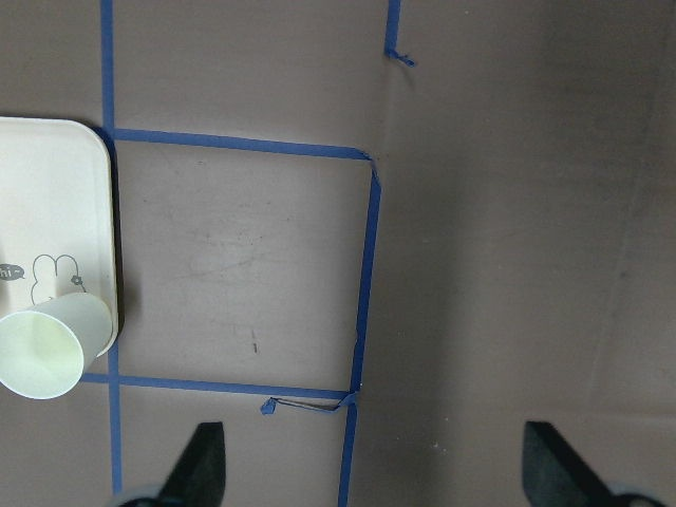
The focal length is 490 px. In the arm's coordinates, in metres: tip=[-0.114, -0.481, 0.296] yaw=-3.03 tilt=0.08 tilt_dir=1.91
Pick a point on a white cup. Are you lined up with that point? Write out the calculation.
White cup: pixel (53, 340)
Going straight down, the gripper lands at: (350, 256)
Offset right in the image ≈ -0.277 m
Offset up in the image ≈ -0.069 m
Image right, in the arm's axes = (cos(yaw), sin(yaw)) = (cos(-3.03), sin(-3.03)) = (-0.994, -0.111)
Image up, in the arm's axes = (-sin(yaw), cos(yaw)) = (0.111, -0.994)
Move = offset right * image right + offset up * image up = -0.277 * (-0.994, -0.111) + (-0.069) * (0.111, -0.994) = (0.268, 0.099) m
New position = tip + move = (-0.114, -0.481) + (0.268, 0.099) = (0.154, -0.382) m
Distance to move = sqrt(0.268^2 + 0.099^2) = 0.286 m
Lined up (within 0.02 m)? 0.286 >= 0.02, so no
